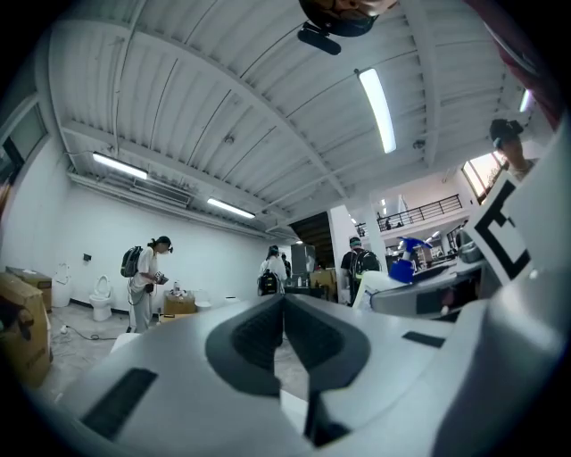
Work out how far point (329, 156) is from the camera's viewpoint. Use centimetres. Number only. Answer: 198.1
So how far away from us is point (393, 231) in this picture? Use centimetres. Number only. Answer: 587.4
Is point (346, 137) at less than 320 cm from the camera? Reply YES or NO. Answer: YES.
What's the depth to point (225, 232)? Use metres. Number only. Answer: 3.808
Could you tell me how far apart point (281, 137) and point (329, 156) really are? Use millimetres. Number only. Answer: 841
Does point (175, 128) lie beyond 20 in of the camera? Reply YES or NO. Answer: YES.
